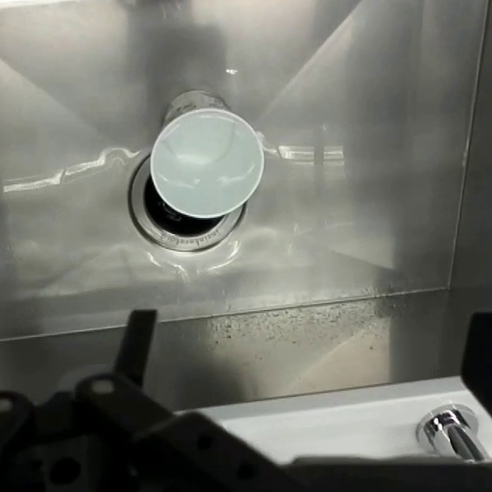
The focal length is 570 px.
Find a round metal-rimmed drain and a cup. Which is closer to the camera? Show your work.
Round metal-rimmed drain: at (178, 232), depth ≈ 58.6 cm
Cup: at (207, 158), depth ≈ 44.5 cm
Compare the depths: 44.5 < 58.6
Answer: cup
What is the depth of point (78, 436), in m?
0.11
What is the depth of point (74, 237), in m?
0.58
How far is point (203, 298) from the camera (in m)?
0.62
